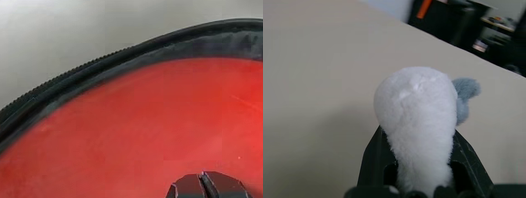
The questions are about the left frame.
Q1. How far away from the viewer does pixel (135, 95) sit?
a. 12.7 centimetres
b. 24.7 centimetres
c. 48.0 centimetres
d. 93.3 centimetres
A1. a.

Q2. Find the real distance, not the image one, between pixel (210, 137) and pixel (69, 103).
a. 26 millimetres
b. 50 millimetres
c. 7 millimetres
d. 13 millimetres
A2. b.

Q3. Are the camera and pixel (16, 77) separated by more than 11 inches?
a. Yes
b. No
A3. b.

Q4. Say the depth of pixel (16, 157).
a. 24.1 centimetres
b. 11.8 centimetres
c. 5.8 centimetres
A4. b.

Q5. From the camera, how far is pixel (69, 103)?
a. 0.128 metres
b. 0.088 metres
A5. a.

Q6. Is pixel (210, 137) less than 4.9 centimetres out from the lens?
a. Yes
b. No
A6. b.

